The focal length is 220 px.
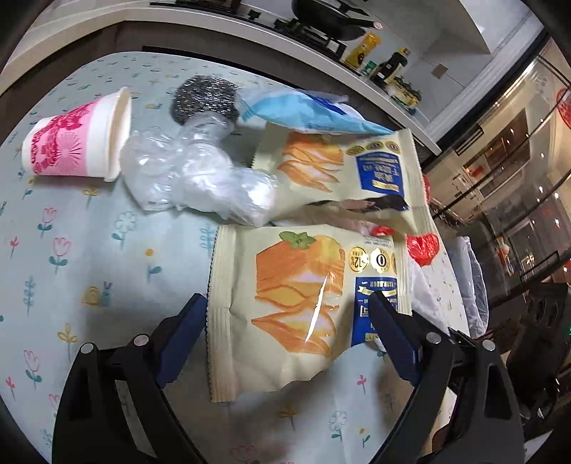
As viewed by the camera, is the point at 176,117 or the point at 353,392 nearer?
the point at 353,392

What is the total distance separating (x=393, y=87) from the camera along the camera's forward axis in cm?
78.0

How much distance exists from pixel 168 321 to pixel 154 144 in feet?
0.32

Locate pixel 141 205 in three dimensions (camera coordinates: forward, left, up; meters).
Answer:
(0.117, 0.092, 0.017)

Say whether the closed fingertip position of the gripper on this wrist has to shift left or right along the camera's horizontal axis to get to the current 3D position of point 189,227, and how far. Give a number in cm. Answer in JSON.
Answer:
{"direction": "left", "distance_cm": 6.3}

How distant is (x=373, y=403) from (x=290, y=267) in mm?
134

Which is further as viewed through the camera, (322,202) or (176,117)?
(176,117)

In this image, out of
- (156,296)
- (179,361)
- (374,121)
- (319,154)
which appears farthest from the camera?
(374,121)

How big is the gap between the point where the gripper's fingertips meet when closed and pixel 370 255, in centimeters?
5.7

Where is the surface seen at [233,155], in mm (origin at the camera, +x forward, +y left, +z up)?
(188, 48, 70)

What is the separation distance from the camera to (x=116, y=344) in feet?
0.26

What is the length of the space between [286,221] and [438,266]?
0.28 metres

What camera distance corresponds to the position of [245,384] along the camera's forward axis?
9.5 centimetres

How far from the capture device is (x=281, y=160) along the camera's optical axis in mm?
161

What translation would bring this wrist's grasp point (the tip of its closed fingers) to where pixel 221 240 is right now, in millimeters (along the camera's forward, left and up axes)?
(5, 41, 29)

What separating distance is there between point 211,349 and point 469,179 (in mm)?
3618

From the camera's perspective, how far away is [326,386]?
0.12 m

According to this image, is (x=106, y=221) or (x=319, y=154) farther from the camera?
(x=319, y=154)

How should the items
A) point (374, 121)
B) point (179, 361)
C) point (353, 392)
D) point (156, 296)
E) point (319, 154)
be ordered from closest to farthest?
point (179, 361), point (156, 296), point (353, 392), point (319, 154), point (374, 121)

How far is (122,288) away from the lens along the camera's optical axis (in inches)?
3.73

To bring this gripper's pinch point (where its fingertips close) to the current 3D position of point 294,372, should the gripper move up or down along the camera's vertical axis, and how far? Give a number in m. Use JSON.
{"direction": "down", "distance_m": 0.039}

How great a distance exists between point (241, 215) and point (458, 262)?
1.453 ft

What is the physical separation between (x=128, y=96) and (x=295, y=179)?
0.16 metres

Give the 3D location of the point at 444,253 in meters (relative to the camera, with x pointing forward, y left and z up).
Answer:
(0.321, -0.286, -0.039)

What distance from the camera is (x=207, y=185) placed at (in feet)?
0.39

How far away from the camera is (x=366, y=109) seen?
644mm

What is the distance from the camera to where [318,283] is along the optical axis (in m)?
0.12
